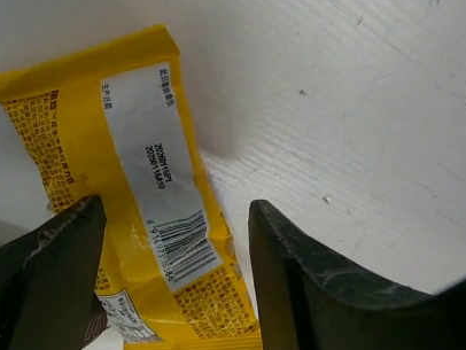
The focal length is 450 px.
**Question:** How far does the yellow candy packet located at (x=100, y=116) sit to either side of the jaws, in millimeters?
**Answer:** left: 21 mm

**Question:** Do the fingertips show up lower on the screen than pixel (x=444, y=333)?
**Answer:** no

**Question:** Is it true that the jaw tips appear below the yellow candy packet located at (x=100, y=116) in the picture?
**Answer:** yes

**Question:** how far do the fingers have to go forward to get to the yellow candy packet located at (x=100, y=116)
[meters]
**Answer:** 0.011 m

